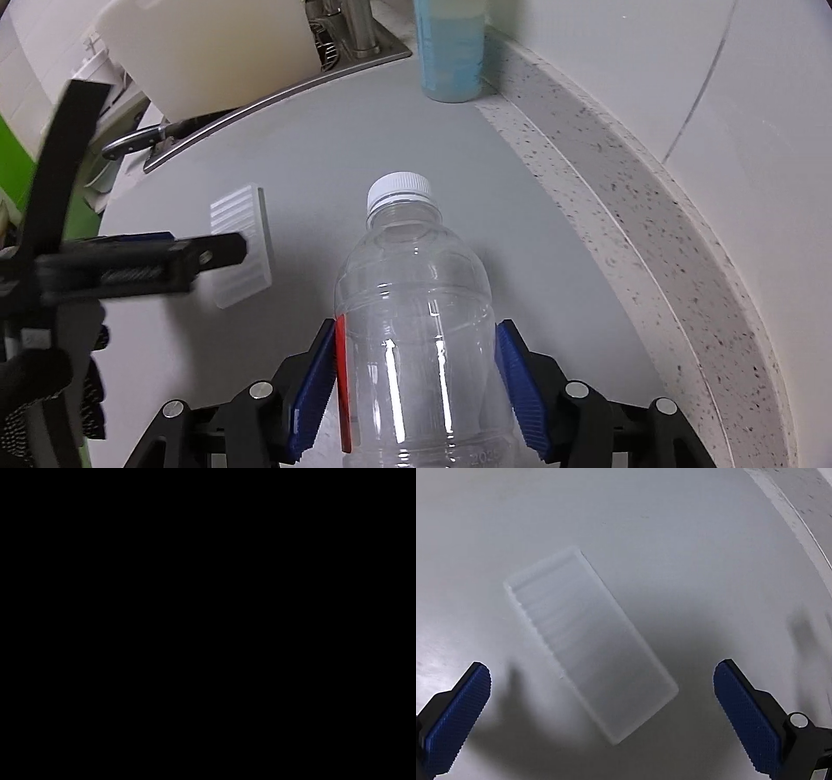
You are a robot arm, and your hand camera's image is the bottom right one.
> Is the translucent ribbed plastic tray at x=589, y=637's width under 20 mm? Return a boolean.
false
> Work out how far the translucent ribbed plastic tray at x=589, y=637 is from the camera's viewpoint.
about 149 mm
